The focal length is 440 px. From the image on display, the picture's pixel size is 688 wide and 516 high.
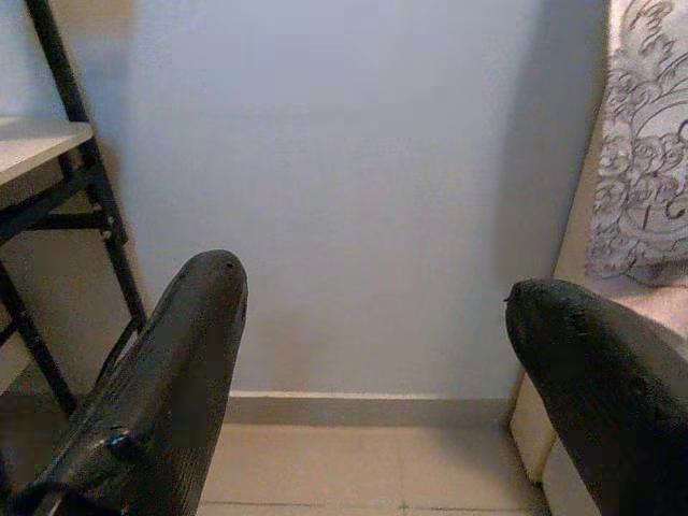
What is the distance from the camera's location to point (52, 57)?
562 millimetres

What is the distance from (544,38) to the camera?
1.785ft

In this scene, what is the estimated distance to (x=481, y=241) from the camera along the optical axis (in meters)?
0.70

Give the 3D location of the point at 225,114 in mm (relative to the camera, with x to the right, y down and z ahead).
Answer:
(-163, -197, 611)

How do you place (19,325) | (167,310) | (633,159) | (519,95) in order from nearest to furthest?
(167,310), (633,159), (519,95), (19,325)

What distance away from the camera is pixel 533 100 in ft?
1.92

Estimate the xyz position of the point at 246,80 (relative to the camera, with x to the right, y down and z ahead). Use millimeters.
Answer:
(-128, -235, 585)

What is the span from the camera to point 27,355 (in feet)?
2.50

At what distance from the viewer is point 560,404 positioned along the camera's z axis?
3.19 inches

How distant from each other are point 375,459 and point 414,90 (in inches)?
28.35

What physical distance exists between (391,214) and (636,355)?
2.057ft

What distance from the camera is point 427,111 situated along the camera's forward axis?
0.60 meters

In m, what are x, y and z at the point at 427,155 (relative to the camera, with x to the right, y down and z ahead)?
(0.123, -0.146, 0.634)

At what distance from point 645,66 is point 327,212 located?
43.1 cm

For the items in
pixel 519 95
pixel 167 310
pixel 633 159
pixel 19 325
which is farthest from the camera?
pixel 19 325

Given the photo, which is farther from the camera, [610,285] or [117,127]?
[117,127]

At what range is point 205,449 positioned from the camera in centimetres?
7.4

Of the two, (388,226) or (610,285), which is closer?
(610,285)

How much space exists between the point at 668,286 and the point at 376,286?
0.41 metres

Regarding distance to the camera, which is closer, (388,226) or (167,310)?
(167,310)

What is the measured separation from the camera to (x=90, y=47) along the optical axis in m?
0.57

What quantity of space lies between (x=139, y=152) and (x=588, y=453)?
2.259ft

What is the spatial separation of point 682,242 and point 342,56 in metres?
0.44
